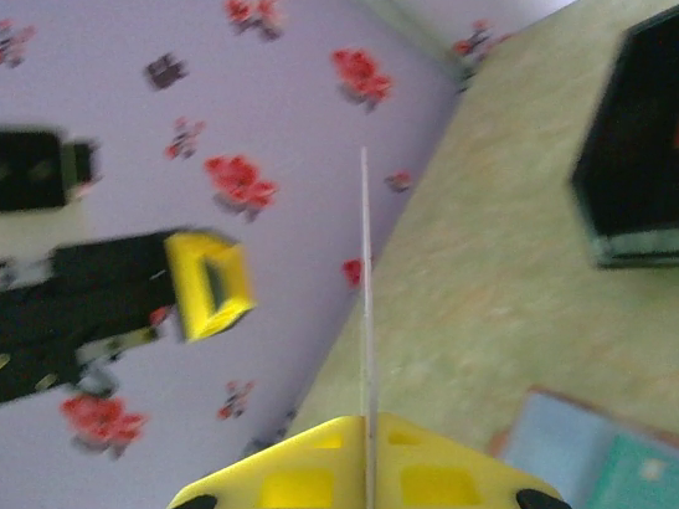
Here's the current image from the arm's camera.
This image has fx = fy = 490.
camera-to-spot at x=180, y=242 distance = 25.6 centimeters
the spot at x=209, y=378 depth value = 75.8 centimeters
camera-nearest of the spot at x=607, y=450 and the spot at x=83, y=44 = the spot at x=607, y=450
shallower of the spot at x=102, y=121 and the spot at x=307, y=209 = the spot at x=102, y=121
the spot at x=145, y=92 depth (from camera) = 70.7 centimeters
